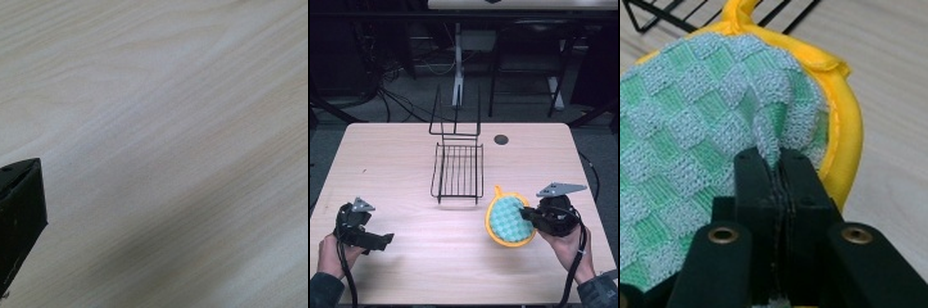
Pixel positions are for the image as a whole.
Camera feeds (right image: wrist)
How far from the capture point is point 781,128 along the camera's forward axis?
116 mm

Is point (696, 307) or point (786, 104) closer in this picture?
point (696, 307)

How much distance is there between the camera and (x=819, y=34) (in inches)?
12.02

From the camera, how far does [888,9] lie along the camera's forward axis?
1.045ft

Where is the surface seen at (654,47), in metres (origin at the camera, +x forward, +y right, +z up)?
(0.300, -0.102, 0.090)

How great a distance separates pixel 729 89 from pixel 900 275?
0.084 m

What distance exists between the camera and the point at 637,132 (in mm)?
132

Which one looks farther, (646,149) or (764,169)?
(646,149)

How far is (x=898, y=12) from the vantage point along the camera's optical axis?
1.037ft

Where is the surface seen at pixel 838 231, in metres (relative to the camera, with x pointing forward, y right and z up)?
(0.074, 0.013, -0.015)

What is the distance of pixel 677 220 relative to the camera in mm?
117

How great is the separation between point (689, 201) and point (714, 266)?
0.059 metres

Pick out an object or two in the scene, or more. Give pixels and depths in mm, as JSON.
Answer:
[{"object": "round pot holder", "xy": [690, 146], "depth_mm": 123}]

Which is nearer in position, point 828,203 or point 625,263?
point 828,203

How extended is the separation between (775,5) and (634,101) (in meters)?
0.222

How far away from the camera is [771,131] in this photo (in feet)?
0.355

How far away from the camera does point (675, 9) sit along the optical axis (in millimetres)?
324

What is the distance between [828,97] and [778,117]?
1.38 inches
